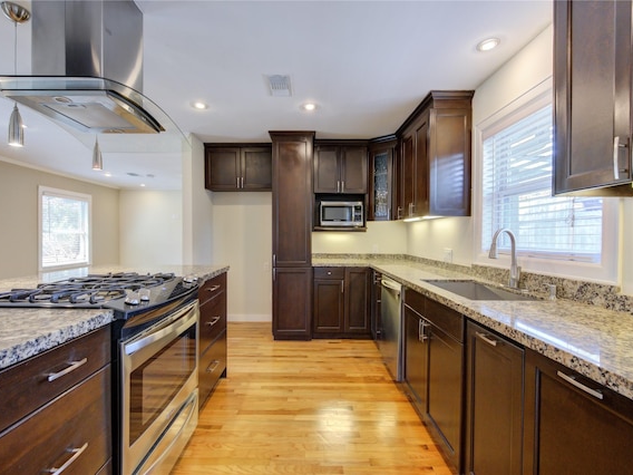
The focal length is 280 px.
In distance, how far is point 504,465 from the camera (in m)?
1.18

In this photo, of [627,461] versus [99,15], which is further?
[99,15]

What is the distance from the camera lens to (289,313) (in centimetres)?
356

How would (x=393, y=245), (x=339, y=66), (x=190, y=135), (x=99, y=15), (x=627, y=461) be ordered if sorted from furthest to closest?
(x=393, y=245)
(x=190, y=135)
(x=339, y=66)
(x=99, y=15)
(x=627, y=461)

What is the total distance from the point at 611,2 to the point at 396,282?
1.94 meters

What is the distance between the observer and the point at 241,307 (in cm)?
429

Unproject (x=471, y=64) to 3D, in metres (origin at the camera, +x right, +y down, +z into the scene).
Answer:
(1.11, -1.25, 2.10)

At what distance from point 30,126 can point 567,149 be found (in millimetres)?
4740

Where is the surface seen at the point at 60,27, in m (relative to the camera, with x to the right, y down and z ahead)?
(-1.24, -1.01, 1.32)

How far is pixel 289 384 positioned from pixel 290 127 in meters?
2.71

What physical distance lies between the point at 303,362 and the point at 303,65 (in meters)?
2.70

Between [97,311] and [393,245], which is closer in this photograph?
[97,311]

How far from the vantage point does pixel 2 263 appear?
4.41 metres

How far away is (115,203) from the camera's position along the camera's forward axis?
7.12 metres

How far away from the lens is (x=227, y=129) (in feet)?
10.9

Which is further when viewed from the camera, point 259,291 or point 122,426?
point 259,291

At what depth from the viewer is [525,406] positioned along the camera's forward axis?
1065 millimetres

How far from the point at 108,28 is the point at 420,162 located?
2515 millimetres

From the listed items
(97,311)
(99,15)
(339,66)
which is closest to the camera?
(97,311)

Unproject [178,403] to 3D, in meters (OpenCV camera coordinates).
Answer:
(-0.78, 0.93, 1.56)

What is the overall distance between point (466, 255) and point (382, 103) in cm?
159

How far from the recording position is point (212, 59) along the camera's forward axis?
6.52 ft

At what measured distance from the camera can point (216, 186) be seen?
3.86 meters
